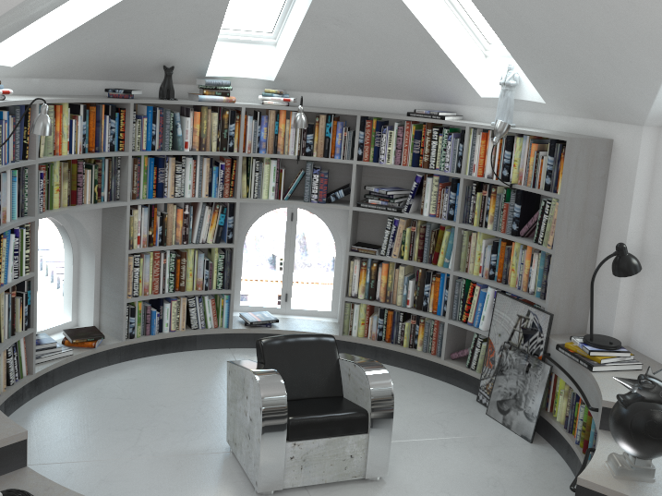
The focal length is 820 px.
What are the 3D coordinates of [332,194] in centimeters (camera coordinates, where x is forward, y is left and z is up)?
(676, -1, 44)

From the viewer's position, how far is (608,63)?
4.70 metres

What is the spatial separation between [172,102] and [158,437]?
2.52m

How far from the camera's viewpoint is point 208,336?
683 centimetres

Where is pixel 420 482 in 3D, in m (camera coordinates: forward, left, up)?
(4.97, -0.53, -1.40)

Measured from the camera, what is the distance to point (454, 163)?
20.7ft

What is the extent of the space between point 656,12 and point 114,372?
4454mm

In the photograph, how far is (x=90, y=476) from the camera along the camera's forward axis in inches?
185

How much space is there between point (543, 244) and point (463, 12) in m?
1.76

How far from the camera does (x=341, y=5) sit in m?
5.73

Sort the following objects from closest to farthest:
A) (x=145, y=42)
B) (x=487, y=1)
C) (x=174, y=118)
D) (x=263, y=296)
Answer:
(x=487, y=1) → (x=145, y=42) → (x=174, y=118) → (x=263, y=296)

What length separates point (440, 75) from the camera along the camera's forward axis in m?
6.25

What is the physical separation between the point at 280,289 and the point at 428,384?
86.9 feet

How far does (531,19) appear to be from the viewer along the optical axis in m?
4.83

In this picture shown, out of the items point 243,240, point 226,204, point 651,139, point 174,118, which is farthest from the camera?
point 243,240

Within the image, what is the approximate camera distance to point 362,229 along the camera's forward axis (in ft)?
23.1

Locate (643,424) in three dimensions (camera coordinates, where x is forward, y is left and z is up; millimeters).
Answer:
(3991, -1486, -836)

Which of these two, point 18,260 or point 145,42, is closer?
point 18,260

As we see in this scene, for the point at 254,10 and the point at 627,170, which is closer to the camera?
the point at 627,170

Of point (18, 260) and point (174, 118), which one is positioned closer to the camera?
point (18, 260)

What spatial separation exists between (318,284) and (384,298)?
26.7 metres

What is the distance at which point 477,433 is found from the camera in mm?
5716

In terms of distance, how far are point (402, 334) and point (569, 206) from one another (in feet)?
6.24
